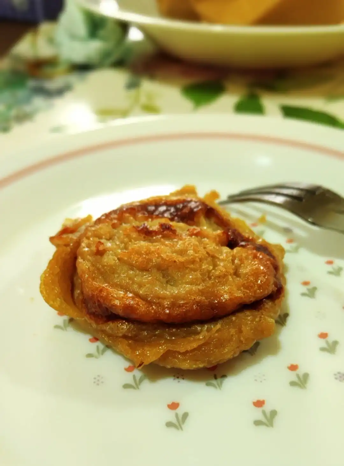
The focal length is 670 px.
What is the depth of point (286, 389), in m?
0.194
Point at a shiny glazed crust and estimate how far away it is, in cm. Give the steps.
Pixel: (152, 328)
Opposite edges: (46, 268), (281, 300)
Span in pixels = √((281 - 46)² + (300 - 268)²) = 237 px
Physical span ≈ 7.2 cm
Depth = focal length × physical span / span in pixels = 670 × 7.2 / 237 = 20.4 cm
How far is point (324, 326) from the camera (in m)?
0.207
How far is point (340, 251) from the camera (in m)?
0.227
